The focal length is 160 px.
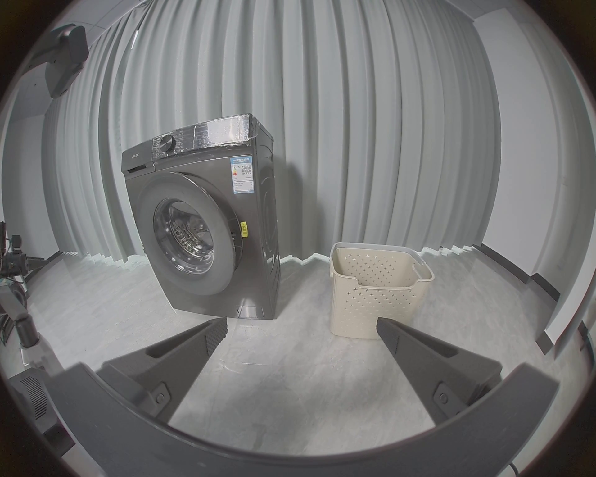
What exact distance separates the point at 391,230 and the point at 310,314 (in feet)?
2.939

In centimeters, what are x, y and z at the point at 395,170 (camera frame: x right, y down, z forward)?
(67.6, -46.9, 97.0)

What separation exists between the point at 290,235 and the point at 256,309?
637 mm

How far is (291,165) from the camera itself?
0.988 meters

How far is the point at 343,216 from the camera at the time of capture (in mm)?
1143

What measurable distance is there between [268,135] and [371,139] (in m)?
0.690

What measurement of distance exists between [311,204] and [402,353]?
3.503 feet

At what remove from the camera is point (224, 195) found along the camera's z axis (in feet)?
1.582

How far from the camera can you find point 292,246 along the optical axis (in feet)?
4.066

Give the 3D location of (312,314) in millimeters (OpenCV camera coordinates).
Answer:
(69, 387, 772)

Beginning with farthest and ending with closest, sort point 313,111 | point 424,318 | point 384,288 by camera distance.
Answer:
point 313,111, point 424,318, point 384,288

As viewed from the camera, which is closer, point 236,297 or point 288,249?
point 236,297

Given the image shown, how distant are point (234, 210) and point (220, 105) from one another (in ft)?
2.926

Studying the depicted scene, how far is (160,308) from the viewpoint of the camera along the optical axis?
2.403ft

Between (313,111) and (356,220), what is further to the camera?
(356,220)

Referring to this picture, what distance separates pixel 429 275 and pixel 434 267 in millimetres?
865

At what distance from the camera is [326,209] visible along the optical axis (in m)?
1.119

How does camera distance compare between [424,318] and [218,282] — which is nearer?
[218,282]

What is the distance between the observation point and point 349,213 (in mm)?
1122

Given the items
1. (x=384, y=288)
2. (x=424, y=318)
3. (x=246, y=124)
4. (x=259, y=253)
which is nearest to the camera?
(x=246, y=124)

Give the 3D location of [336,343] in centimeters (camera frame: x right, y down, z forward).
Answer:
(16.5, 45.7, 61.1)

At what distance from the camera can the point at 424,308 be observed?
28.38 inches

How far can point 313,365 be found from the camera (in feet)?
1.724
